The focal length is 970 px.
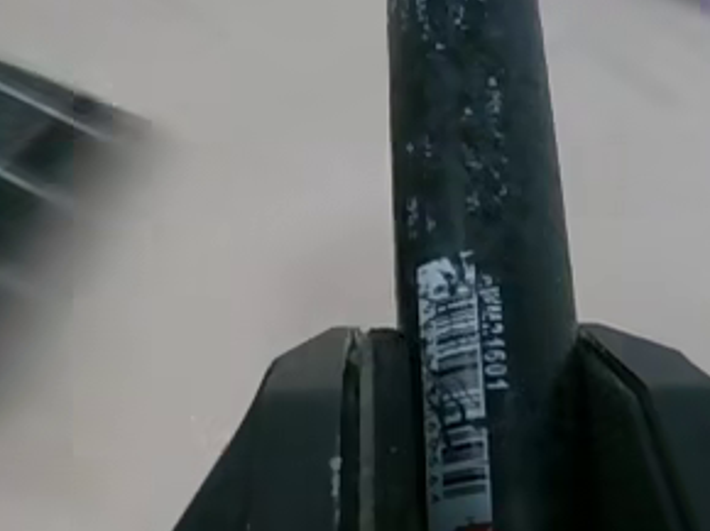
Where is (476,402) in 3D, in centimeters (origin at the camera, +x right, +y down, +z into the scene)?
(1.0, 1.2, 8.2)

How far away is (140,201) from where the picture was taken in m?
0.274

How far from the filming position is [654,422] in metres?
0.071

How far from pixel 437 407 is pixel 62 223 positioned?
195 mm

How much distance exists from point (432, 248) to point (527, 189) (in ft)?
0.038

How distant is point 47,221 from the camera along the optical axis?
0.255 m

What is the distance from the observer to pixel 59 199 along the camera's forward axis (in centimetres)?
26.2

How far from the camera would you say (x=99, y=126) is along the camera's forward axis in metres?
0.295

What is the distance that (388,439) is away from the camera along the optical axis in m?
0.076

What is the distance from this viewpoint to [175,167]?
0.289 m

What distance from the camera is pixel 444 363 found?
0.085m

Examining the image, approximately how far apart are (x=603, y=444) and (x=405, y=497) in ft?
0.058

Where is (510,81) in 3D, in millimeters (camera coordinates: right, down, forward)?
(16, -19, 101)

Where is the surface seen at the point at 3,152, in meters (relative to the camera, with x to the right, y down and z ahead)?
(-0.095, -0.030, 0.263)

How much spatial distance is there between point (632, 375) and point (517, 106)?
0.034 meters

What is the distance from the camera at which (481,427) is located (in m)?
0.081
